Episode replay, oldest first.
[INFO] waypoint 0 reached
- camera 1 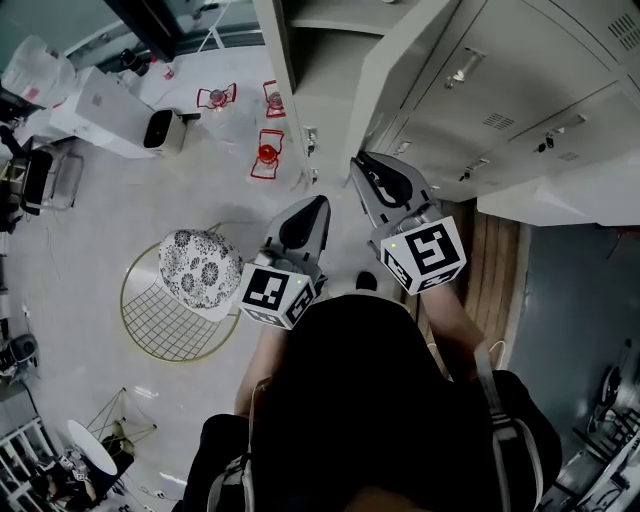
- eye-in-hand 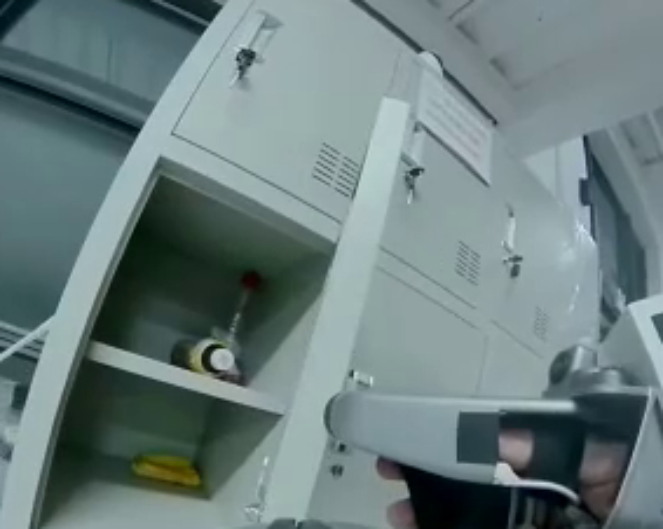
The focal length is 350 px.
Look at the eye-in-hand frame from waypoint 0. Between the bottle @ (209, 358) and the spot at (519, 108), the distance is 187.5 cm.
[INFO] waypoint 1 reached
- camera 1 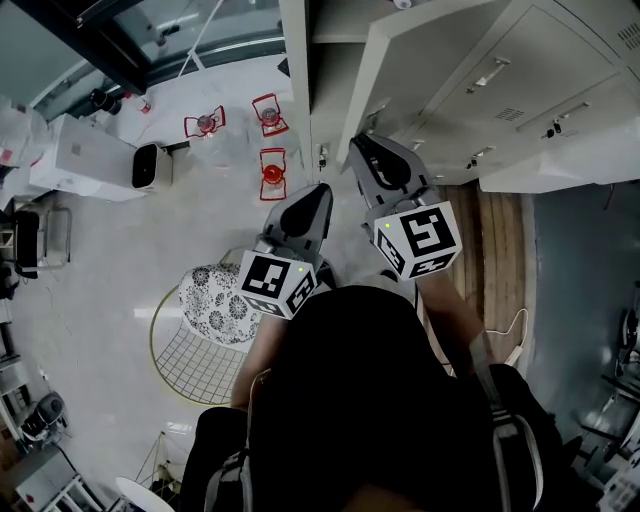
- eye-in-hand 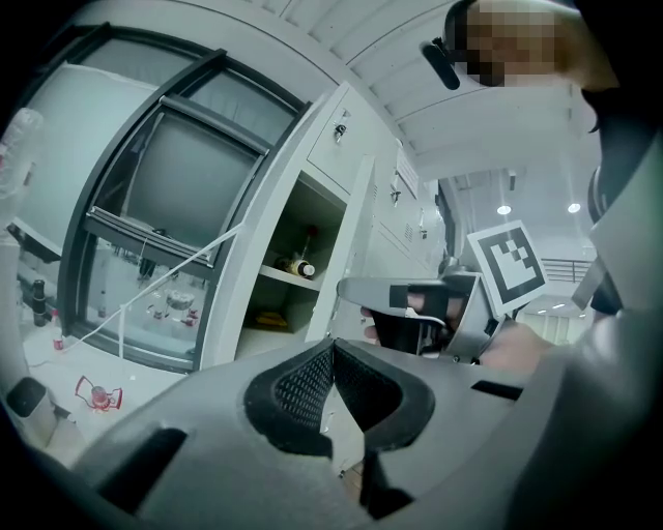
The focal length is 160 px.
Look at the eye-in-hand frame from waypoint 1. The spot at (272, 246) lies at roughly 63.3 cm from the camera.
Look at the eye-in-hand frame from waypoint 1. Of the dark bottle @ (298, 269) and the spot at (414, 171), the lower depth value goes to the dark bottle @ (298, 269).
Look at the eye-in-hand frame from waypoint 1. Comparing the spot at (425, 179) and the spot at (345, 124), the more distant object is the spot at (425, 179).
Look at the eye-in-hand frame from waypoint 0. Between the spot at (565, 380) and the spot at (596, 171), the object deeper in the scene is the spot at (596, 171).
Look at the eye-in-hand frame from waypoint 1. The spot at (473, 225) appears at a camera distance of 433.1 cm.
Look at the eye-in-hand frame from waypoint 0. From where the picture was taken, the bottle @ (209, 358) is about 48.9 cm away.
